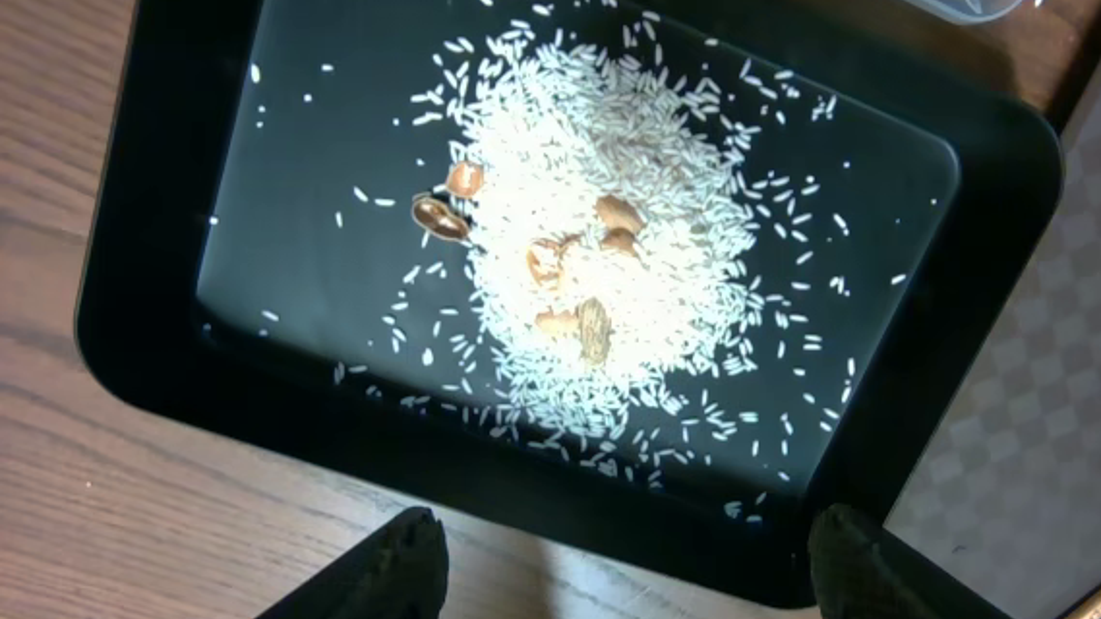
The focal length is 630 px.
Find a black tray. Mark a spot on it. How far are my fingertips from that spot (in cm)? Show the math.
Where the fingertips would meet: pixel (617, 539), depth ≈ 9.5 cm
Black tray: pixel (952, 207), depth ≈ 23.0 cm
Forward = object depth − fingertip depth = 23.0 − 9.5 = 13.5 cm
Right of the fingertips ≈ 12.2 cm
Down from the fingertips ≈ -7.4 cm
Distance = √(forward² + right² + down²) = √(13.5² + 12.2² + (-7.4)²) = 19.6 cm
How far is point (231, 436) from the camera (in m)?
0.20
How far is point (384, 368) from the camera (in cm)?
23.7
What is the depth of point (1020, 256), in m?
0.20
